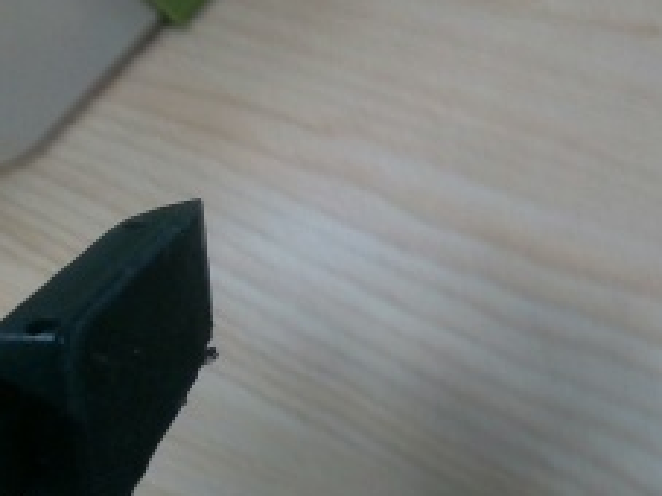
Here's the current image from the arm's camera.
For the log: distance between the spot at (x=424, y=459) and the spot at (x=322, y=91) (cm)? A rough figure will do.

12

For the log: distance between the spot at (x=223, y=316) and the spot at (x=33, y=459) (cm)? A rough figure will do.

11

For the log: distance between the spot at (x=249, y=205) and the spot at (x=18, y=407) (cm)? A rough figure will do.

13

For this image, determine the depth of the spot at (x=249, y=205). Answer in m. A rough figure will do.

0.19

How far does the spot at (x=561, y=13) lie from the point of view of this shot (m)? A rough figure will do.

0.23

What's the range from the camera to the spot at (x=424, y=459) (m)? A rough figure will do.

0.15

